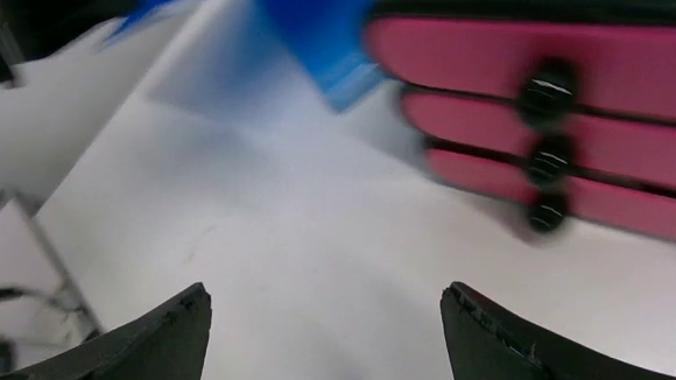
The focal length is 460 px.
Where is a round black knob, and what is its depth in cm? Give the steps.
Position in the image: (547, 98)
Endpoints: (529, 77), (568, 112)
Apparent size = √((568 − 529)² + (112 − 77)²) = 52 px
True size ≈ 2.1 cm
Distance from the camera = focal length × true size / apparent size = 460 × 2.1 / 52 = 18.6 cm
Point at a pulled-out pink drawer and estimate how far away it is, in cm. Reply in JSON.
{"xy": [657, 154], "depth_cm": 21.1}
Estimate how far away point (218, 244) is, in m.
0.431
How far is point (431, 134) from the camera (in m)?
0.294
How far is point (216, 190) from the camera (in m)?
0.457
